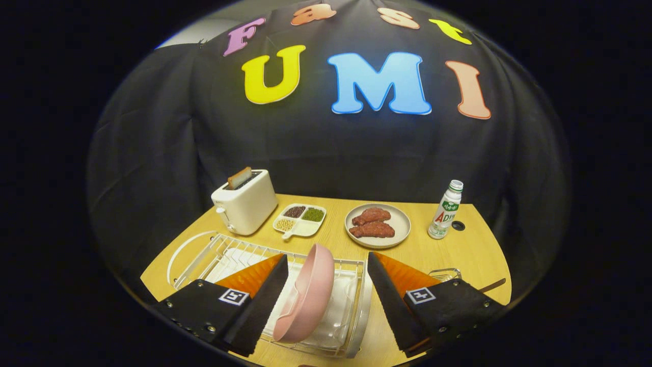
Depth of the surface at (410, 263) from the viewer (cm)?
34.0 centimetres
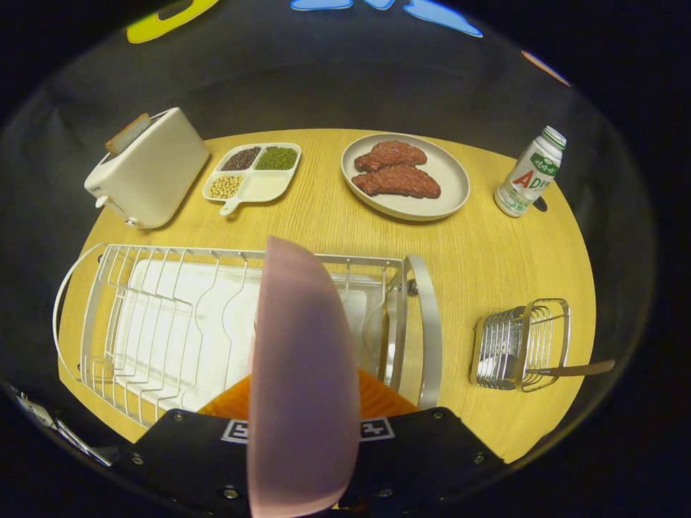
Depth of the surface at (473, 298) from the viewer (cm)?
25.9 centimetres
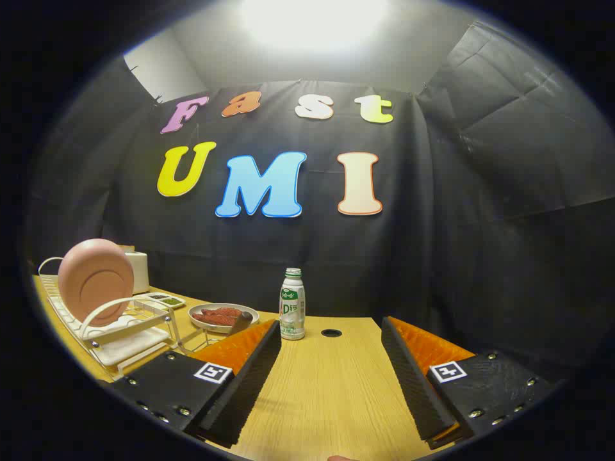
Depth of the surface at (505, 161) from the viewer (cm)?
37.7 centimetres
